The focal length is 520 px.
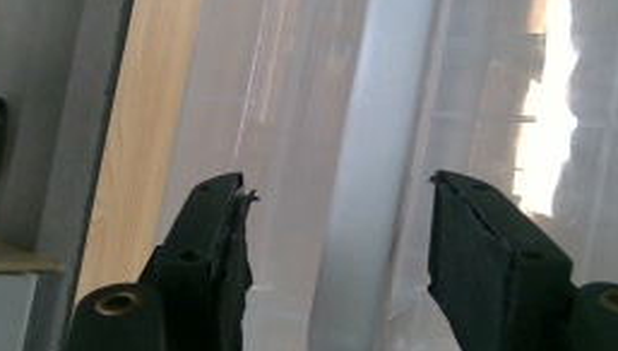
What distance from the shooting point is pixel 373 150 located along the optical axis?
9.3cm

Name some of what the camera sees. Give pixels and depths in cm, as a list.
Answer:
- white handle (371,150): 9.3 cm

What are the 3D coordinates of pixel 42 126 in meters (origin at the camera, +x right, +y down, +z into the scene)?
(-0.837, -0.155, 1.599)

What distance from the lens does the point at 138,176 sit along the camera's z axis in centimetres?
46.0

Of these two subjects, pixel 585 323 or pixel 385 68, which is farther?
pixel 385 68

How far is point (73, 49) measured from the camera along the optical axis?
1.568m

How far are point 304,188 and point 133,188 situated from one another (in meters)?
0.180

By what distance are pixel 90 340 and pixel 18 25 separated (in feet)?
6.658

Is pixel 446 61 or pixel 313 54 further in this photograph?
pixel 313 54

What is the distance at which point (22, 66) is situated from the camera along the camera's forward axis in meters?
1.709

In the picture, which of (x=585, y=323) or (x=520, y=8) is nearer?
(x=585, y=323)

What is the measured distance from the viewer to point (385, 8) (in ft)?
0.314

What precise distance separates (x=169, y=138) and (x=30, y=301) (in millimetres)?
1201

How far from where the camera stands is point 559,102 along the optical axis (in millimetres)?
288

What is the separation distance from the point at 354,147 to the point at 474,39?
0.253 meters

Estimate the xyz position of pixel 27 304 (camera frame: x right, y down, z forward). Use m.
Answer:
(-0.770, 0.352, 1.385)

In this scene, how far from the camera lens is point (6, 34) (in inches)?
70.62

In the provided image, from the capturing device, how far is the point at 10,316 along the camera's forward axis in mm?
1350
